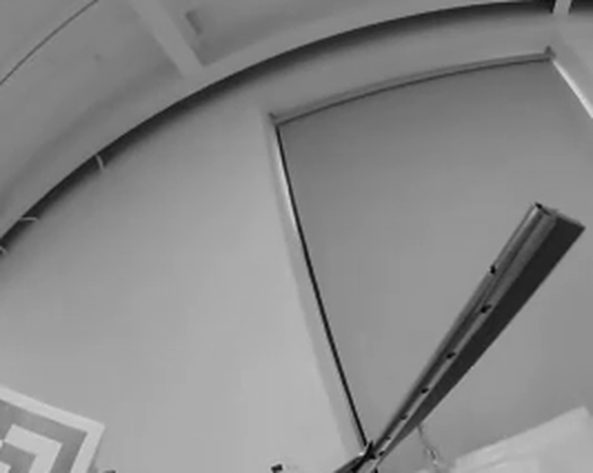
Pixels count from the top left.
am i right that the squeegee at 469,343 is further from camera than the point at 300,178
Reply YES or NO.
NO
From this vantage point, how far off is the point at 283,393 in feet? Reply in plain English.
Looks like 3.6 feet.
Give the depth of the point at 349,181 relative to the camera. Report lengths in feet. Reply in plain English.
It's roughly 5.2 feet from the lens.
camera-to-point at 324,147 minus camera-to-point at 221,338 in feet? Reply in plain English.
I'd say 1.4 feet.
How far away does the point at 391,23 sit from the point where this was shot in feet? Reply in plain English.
The point at 391,23 sits about 5.7 feet away.
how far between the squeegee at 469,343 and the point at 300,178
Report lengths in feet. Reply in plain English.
That's roughly 5.3 feet.
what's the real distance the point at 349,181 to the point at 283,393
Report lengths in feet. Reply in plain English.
About 3.1 feet.
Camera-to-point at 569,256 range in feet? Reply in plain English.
3.5 feet from the camera.
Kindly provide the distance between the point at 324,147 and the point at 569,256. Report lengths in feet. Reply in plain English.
It's about 4.1 feet.
